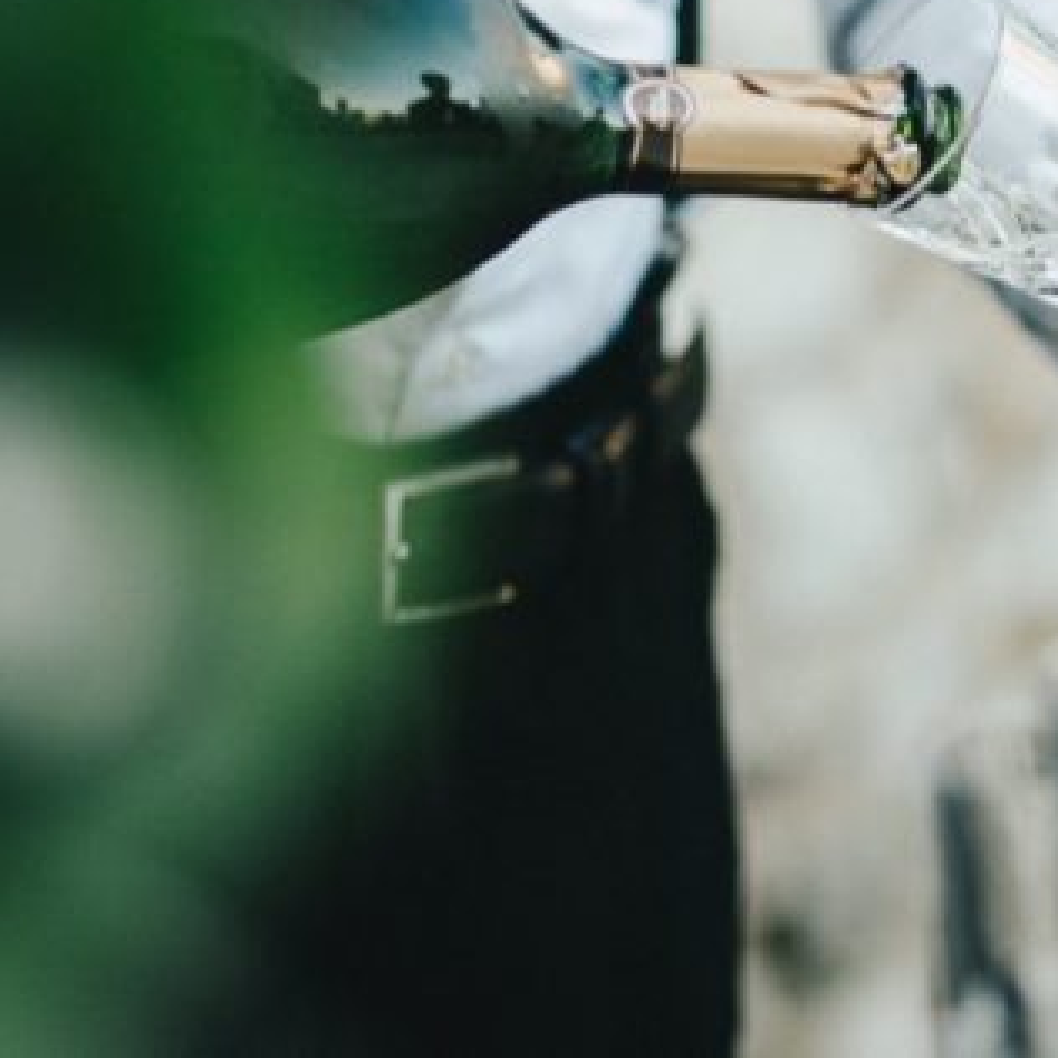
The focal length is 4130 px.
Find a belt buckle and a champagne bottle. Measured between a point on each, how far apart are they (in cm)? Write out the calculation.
Belt buckle: at (403, 544), depth ≈ 116.8 cm
Champagne bottle: at (440, 78), depth ≈ 96.7 cm
Difference across the image ≈ 13.0 cm
Depth difference = 116.8 − 96.7 = 20.1 cm
Total distance = √(difference across the image² + depth difference²) = √(13.0² + 20.1²) = 23.9 cm
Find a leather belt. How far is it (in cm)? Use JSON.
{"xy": [537, 480], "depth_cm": 120.0}
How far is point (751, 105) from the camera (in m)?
0.94
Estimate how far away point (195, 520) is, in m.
1.11
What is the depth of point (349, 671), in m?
1.16
